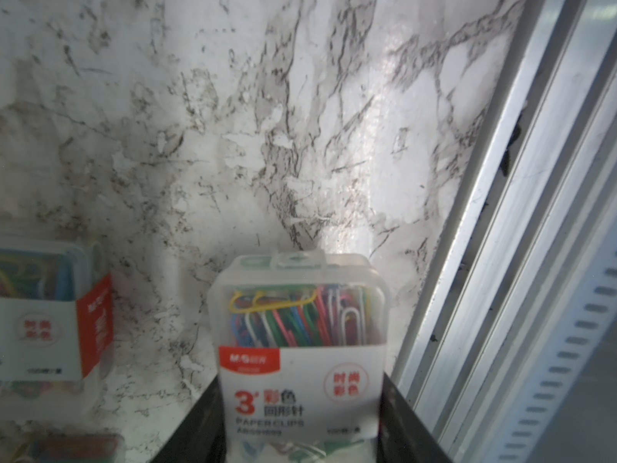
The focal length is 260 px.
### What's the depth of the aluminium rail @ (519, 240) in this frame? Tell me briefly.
The depth is 13.8 cm.

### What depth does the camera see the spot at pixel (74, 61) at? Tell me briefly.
The spot at pixel (74, 61) sits about 8.3 cm away.

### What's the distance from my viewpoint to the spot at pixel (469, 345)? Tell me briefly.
About 15.5 cm.

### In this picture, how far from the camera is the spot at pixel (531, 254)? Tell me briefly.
Maybe 14.2 cm.

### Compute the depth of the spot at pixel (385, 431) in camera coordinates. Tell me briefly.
Estimated at 6.5 cm.

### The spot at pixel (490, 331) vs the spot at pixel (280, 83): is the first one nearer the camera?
No.

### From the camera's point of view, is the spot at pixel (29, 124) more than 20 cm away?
No.

